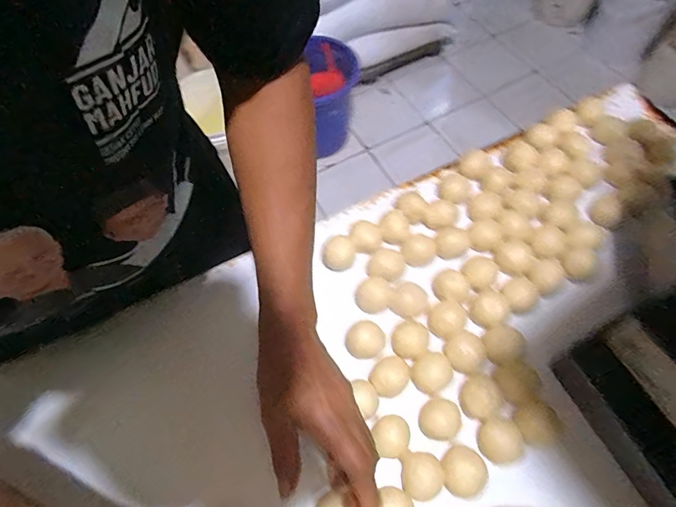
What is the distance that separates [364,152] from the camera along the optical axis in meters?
1.57

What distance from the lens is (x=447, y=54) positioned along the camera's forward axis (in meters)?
1.88

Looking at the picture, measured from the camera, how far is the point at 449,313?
1.522ft

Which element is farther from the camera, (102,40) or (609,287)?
(609,287)

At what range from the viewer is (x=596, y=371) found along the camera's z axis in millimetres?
376

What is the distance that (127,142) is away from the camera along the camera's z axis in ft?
0.85

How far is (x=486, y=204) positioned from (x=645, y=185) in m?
0.21

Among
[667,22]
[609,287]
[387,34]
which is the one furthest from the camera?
[387,34]

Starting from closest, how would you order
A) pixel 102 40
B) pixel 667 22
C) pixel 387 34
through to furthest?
pixel 102 40, pixel 667 22, pixel 387 34

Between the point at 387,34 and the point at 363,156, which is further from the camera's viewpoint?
the point at 387,34

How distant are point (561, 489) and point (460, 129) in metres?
1.57

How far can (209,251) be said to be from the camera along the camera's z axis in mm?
528

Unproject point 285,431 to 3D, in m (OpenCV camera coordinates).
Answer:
(-0.042, 0.144, 0.322)

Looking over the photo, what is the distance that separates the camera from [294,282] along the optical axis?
0.36m

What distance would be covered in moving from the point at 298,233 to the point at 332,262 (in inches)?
6.67

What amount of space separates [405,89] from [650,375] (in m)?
1.69

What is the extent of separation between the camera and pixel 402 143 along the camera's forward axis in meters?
1.59

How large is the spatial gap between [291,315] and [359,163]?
1.29 m

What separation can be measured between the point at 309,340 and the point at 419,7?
5.827ft

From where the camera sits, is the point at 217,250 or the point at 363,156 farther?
the point at 363,156

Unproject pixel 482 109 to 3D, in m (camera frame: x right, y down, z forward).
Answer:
(0.613, -0.613, 1.687)

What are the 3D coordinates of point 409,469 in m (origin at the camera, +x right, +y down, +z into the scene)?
(0.072, 0.217, 0.398)

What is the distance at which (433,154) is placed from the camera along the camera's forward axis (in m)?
1.52
